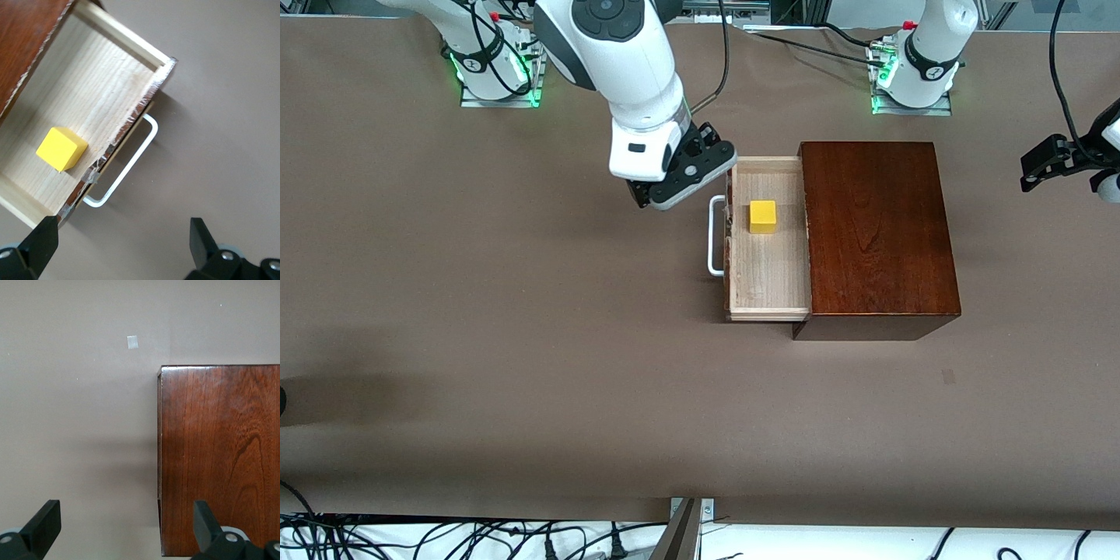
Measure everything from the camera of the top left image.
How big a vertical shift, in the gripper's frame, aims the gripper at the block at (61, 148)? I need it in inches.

1.1 up

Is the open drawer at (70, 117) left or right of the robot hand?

left

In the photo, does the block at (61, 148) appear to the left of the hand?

yes

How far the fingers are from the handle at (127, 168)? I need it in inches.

7.0

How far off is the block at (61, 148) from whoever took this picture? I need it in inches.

13.0

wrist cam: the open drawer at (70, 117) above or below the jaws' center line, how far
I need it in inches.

2.9 up

